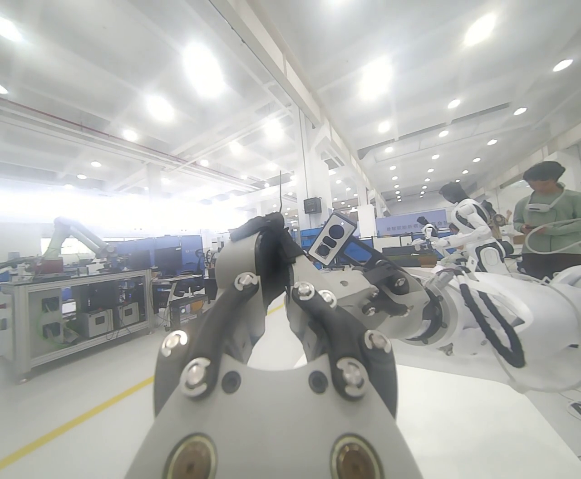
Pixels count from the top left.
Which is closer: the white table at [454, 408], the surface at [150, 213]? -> The white table at [454, 408].
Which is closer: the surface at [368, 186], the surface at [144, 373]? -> The surface at [144, 373].
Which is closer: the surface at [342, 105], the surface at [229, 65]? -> The surface at [229, 65].
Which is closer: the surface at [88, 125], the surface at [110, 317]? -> The surface at [110, 317].
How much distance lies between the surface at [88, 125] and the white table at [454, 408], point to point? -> 13.19 m.
